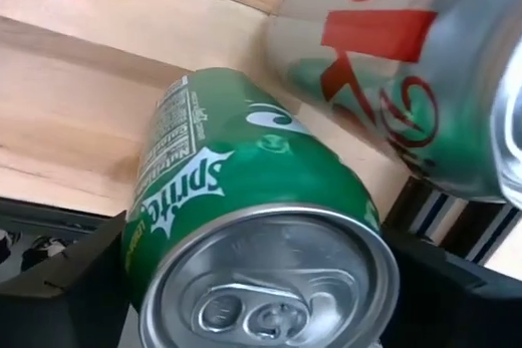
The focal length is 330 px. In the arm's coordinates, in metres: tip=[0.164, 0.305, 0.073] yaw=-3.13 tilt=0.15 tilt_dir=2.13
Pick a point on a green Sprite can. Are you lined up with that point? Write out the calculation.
Green Sprite can: at (242, 189)
Going straight down, the gripper lands at: (249, 222)
Error right in the picture ≈ -0.009 m
Error up in the picture ≈ 0.033 m
Picture right, in the arm's axes = (cos(yaw), sin(yaw)) = (cos(-3.13), sin(-3.13)) = (-1.000, -0.012)
Picture up, in the arm's axes = (-sin(yaw), cos(yaw)) = (0.012, -1.000)
Move = error right × picture right + error up × picture up = -0.009 × (-1.000, -0.012) + 0.033 × (0.012, -1.000) = (0.009, -0.033) m
New position = tip + move = (0.164, 0.305) + (0.009, -0.033) = (0.173, 0.272) m
Length of the move = √(0.009² + (-0.033)²) = 0.034 m
Lined up (within 0.02 m)? 0.034 ≥ 0.02, so no
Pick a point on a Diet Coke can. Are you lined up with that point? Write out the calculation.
Diet Coke can: at (372, 78)
Going straight down, the gripper lands at: (249, 222)
Error right in the picture ≈ 0.025 m
Error up in the picture ≈ 0.051 m
Picture right, in the arm's axes = (cos(yaw), sin(yaw)) = (cos(-3.13), sin(-3.13)) = (-1.000, -0.012)
Picture up, in the arm's axes = (-sin(yaw), cos(yaw)) = (0.012, -1.000)
Move = error right × picture right + error up × picture up = 0.025 × (-1.000, -0.012) + 0.051 × (0.012, -1.000) = (-0.024, -0.051) m
New position = tip + move = (0.164, 0.305) + (-0.024, -0.051) = (0.140, 0.254) m
Length of the move = √((-0.024)² + (-0.051)²) = 0.056 m
Lined up (within 0.02 m)? 0.056 ≥ 0.02, so no
